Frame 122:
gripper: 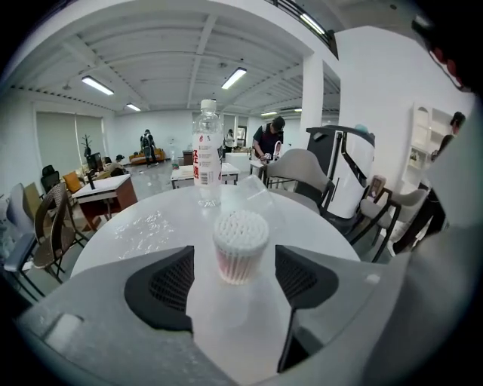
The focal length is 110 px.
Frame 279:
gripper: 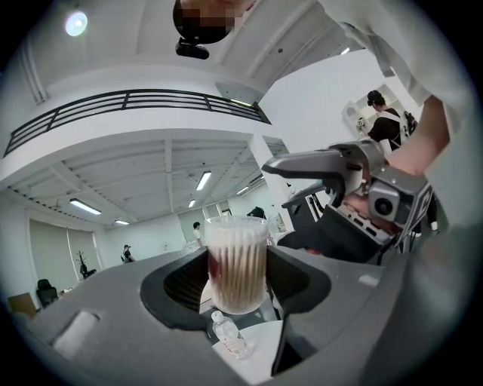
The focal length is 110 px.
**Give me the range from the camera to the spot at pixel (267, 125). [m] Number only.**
2.54

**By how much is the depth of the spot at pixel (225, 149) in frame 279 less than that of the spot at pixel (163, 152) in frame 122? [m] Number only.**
2.22

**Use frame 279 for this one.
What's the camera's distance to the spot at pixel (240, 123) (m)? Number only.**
1.98

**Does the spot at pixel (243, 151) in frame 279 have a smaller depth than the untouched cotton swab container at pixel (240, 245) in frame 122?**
no

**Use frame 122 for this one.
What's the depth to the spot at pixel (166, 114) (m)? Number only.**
4.21

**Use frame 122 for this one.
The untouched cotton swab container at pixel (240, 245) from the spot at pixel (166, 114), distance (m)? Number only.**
6.45

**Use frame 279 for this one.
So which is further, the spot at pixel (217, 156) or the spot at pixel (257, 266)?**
spot at pixel (217, 156)

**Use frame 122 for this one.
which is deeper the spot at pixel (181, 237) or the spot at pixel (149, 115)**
spot at pixel (149, 115)

